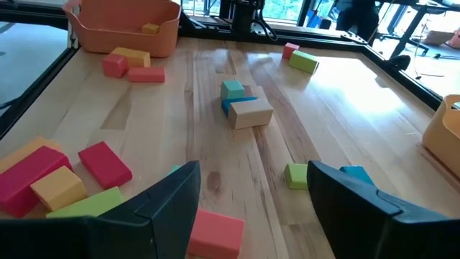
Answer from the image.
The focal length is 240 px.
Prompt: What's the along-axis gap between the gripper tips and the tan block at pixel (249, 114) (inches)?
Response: 9.1

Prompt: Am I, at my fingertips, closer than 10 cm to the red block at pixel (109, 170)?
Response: No.

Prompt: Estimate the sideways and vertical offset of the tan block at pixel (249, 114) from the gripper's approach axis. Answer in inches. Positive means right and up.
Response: (0.4, -1.7)

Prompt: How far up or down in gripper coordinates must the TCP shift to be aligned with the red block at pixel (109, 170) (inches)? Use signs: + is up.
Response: -2.8

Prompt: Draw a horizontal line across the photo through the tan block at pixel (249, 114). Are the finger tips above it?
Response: No.

